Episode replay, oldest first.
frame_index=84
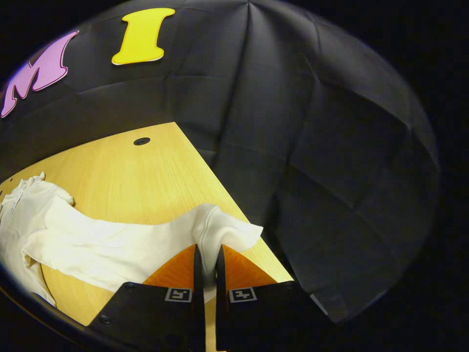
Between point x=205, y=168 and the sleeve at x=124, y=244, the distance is 0.249 m.
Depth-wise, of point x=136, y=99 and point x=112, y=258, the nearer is point x=112, y=258.
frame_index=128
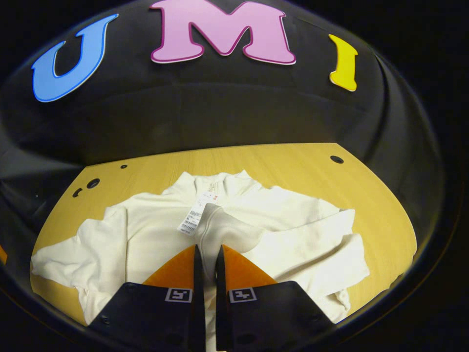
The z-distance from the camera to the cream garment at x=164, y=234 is 0.249 m.
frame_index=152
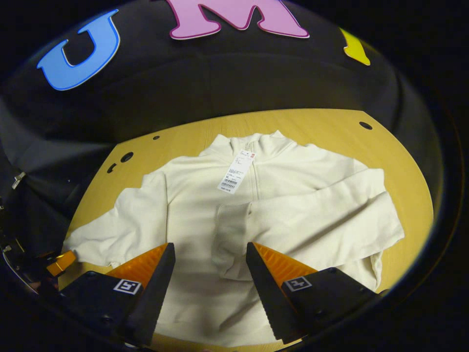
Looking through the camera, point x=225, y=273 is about 0.175 m away.
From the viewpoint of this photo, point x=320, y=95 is 0.442 m away.
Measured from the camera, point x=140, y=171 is 0.378 m away.
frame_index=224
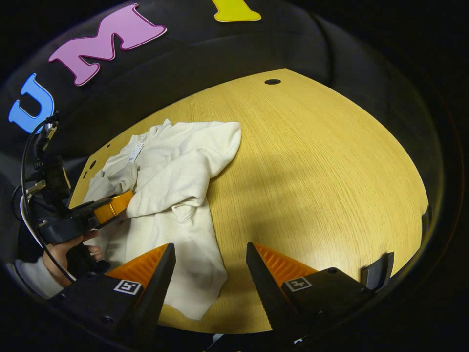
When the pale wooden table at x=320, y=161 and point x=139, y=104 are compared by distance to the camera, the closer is the pale wooden table at x=320, y=161.
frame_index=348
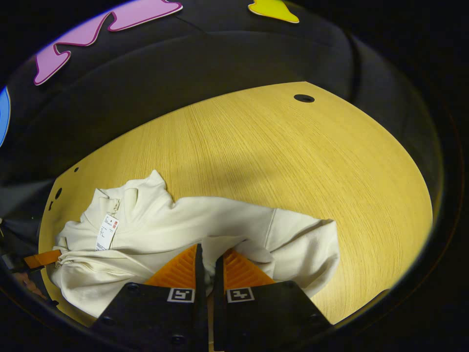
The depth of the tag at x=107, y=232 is 0.178 m.
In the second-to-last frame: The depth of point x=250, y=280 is 0.158 m.
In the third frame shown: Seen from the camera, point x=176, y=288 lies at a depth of 0.160 m.
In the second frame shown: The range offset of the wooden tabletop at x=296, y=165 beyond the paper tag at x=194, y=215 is 0.178 m.
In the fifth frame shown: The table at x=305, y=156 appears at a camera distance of 0.232 m.
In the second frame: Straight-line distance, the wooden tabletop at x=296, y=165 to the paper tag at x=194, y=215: 0.350 m.
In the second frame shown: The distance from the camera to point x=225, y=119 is 0.436 m.
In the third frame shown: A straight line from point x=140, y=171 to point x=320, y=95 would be 0.678 m long.
